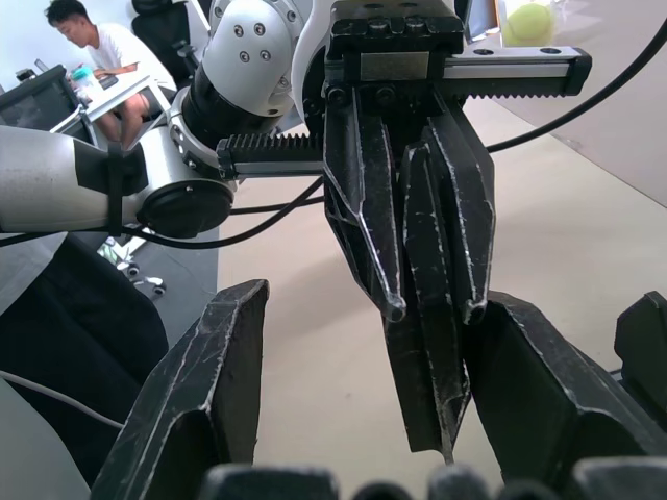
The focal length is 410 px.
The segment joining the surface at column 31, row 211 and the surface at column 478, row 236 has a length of 0.270 m.
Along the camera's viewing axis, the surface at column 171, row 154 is 0.268 m out.
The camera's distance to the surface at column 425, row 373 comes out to 0.081 m.
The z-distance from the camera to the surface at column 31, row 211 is 0.245 m.
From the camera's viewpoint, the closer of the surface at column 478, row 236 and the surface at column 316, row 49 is the surface at column 478, row 236.
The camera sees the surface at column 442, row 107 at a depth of 0.110 m.
